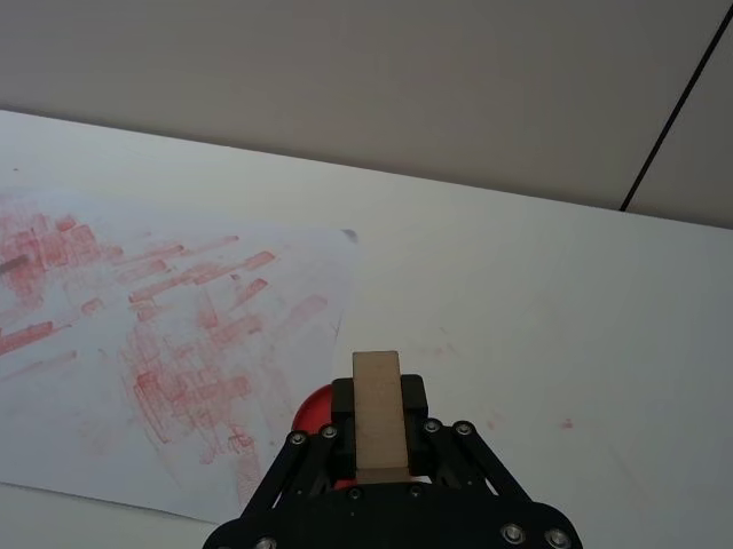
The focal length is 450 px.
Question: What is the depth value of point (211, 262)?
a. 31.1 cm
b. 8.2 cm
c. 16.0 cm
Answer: a

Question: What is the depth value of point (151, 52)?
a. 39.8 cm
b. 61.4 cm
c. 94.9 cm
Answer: a

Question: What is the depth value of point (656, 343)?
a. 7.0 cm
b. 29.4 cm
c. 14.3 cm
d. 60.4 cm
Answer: b

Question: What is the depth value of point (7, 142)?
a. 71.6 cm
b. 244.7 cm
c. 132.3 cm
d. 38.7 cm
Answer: d

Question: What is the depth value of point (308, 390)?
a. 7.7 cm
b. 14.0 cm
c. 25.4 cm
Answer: c

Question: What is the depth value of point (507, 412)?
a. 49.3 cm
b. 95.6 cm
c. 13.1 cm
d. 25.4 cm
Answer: d

